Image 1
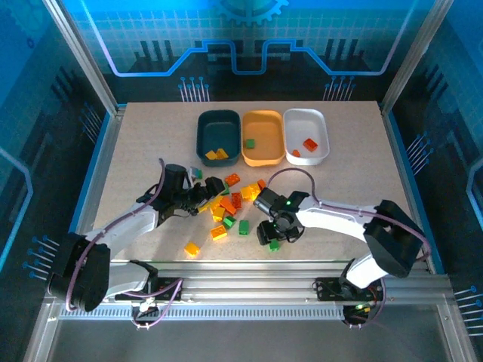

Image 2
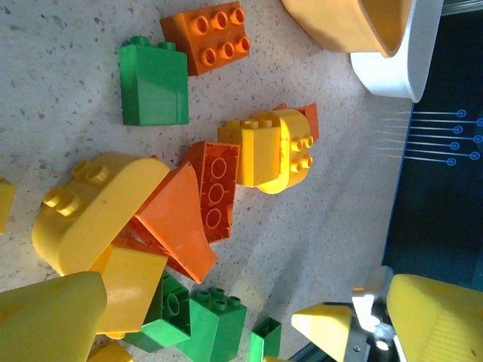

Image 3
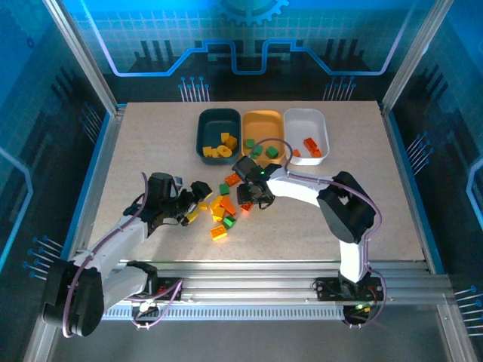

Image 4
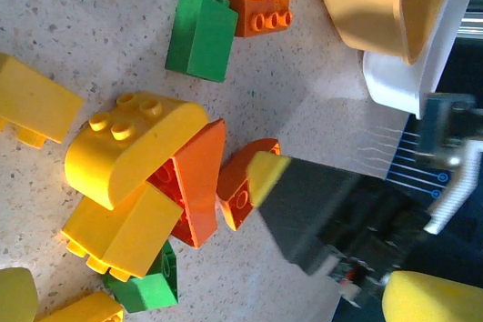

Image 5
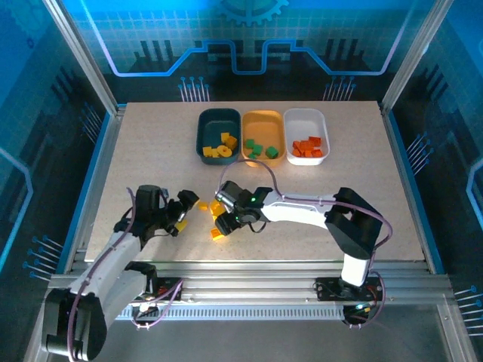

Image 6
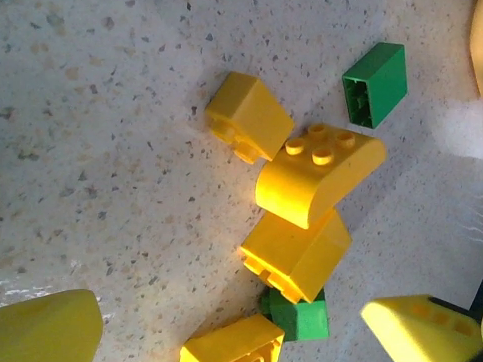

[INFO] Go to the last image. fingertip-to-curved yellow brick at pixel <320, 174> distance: 7.9 cm
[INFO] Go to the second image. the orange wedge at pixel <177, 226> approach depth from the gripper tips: 5.5 cm
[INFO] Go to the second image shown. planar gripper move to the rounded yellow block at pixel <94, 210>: left: 6.0 cm / up: 0.9 cm
